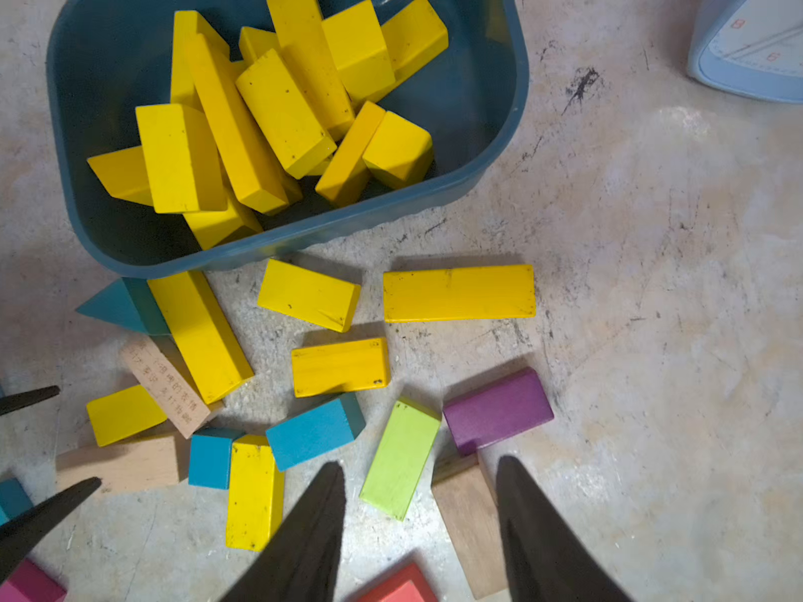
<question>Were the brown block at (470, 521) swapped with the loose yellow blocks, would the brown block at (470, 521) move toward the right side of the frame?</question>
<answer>No</answer>
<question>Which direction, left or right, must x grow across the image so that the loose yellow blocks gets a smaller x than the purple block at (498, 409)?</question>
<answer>Right</answer>
